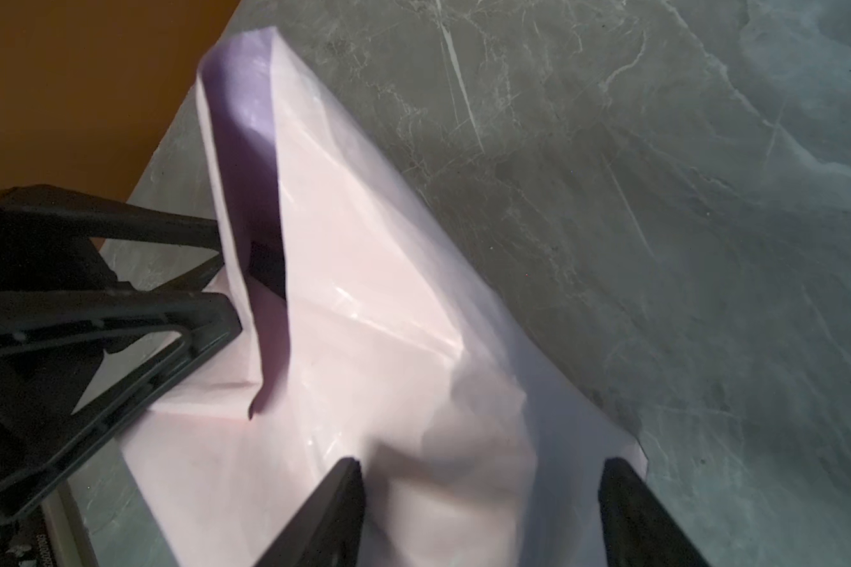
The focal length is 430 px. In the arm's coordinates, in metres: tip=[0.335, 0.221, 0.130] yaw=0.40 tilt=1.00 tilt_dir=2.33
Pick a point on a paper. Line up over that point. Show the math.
Paper: at (380, 326)
Going straight down, the gripper lands at: (477, 479)
Gap right in the picture ≈ -0.009 m
Gap up in the picture ≈ 0.027 m
Picture right, in the arm's axes = (cos(yaw), sin(yaw)) = (cos(0.40), sin(0.40)) = (0.921, 0.389)
Picture up, in the arm's axes = (-sin(yaw), cos(yaw)) = (-0.389, 0.921)
Move = gap right × picture right + gap up × picture up = -0.009 × (0.921, 0.389) + 0.027 × (-0.389, 0.921) = (-0.019, 0.021) m
Target = tip + move = (0.335, 0.221) + (-0.019, 0.021) = (0.316, 0.242) m
Distance to move = √((-0.019)² + 0.021²) = 0.028 m
Lined up before the move (within 0.02 m)? 0.028 ≥ 0.02, so no
